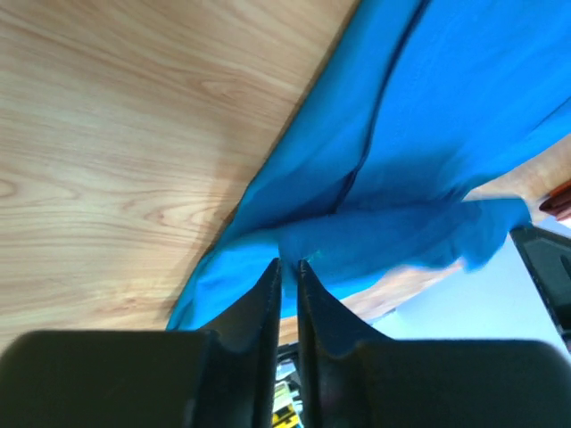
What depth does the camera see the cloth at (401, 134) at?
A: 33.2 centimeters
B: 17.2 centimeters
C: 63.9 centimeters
B: 17.2 centimeters
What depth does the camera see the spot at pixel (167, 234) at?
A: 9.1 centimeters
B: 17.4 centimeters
B: 17.4 centimeters
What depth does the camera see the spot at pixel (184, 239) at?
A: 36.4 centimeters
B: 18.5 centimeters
B: 18.5 centimeters
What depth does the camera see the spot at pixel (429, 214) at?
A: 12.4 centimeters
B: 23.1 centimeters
B: 23.1 centimeters
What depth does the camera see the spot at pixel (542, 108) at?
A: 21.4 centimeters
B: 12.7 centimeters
A: 21.4 centimeters
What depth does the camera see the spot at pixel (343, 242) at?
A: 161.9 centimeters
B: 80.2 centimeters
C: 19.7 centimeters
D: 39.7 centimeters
C: 19.7 centimeters
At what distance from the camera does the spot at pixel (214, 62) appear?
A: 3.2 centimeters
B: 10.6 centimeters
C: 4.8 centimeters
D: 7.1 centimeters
B: 10.6 centimeters
